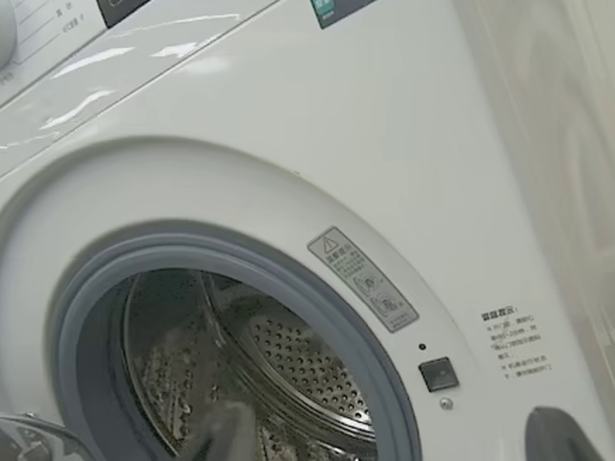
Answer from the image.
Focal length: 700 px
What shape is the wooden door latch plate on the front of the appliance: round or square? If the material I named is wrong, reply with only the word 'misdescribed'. Misdescribed
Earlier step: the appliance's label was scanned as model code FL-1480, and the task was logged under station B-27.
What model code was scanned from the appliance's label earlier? The scanned model code was FL-1480.
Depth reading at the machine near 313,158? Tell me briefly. 16.8 inches.
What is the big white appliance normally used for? Washing clothes
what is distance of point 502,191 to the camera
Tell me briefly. Close to 15.1 inches.
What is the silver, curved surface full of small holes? A washing machine drum
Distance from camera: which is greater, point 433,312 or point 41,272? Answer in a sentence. I think point 41,272.
